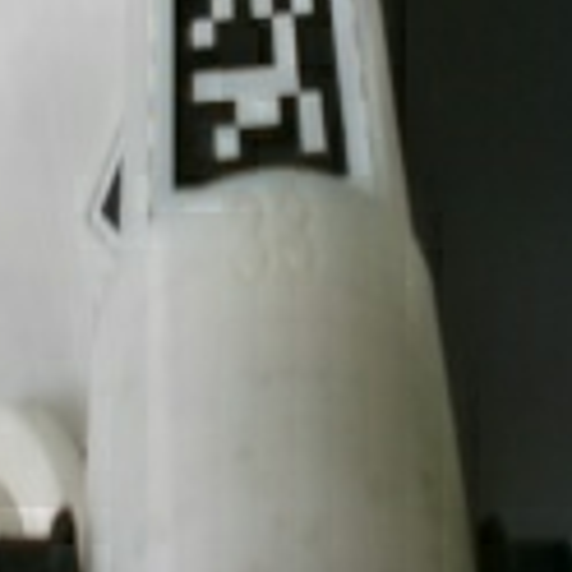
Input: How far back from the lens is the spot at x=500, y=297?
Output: 194 millimetres
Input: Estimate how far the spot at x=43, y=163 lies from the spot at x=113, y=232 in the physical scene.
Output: 22 millimetres
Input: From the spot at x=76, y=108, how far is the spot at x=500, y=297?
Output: 115 millimetres
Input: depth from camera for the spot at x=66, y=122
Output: 189 millimetres
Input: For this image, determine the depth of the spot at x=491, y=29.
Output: 198 millimetres
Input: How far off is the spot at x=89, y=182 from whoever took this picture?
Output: 189 millimetres
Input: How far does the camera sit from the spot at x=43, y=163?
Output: 189 millimetres
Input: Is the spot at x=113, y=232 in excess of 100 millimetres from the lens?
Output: Yes
